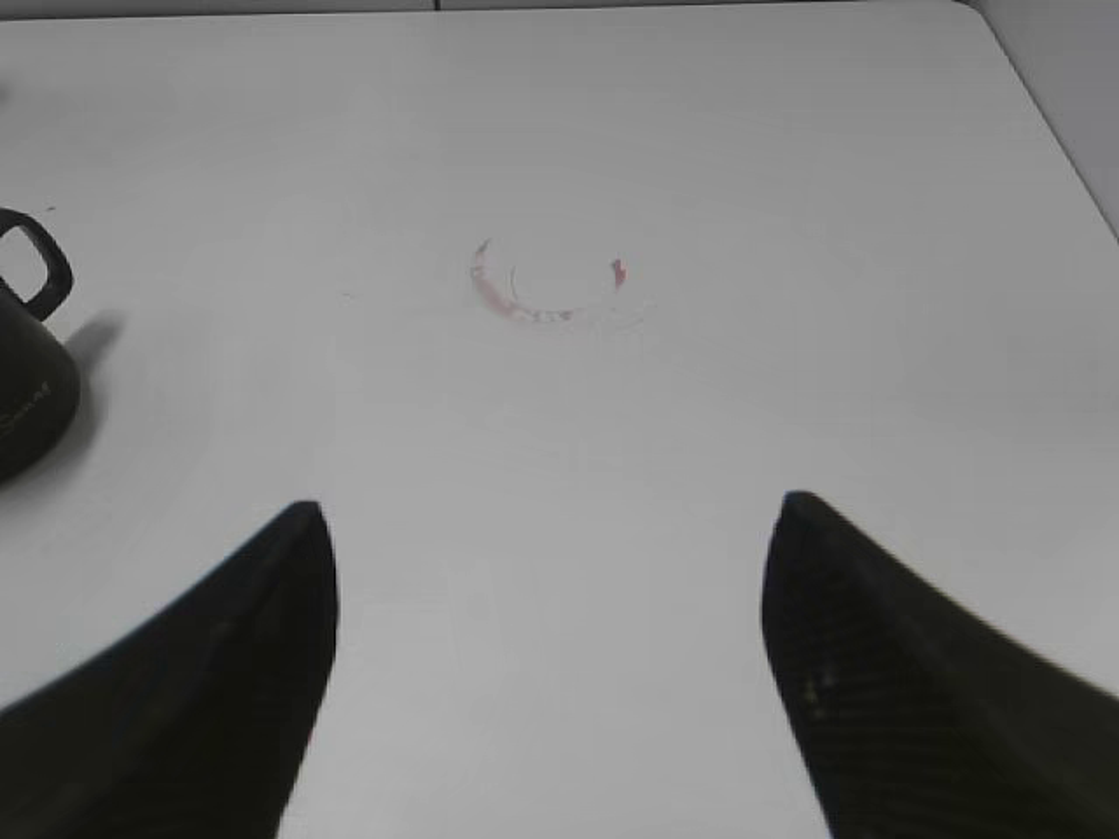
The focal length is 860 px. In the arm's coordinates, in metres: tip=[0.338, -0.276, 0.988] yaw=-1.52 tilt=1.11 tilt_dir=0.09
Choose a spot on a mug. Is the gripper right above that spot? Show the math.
Mug: at (41, 383)
Where the gripper would land: below the image
Offset right in the image ≈ -0.230 m
Offset up in the image ≈ 0.185 m
Image right, in the arm's axes = (cos(yaw), sin(yaw)) = (cos(-1.52), sin(-1.52)) = (0.051, -0.999)
Image up, in the arm's axes = (-sin(yaw), cos(yaw)) = (0.999, 0.051)
Move = offset right × image right + offset up × image up = -0.230 × (0.051, -0.999) + 0.185 × (0.999, 0.051) = (0.173, 0.239) m
Target = tip + move = (0.338, -0.276) + (0.173, 0.239) = (0.511, -0.037) m
Length of the move = √(0.173² + 0.239²) = 0.295 m
Lined up (within 0.02 m)? 0.295 ≥ 0.02, so no
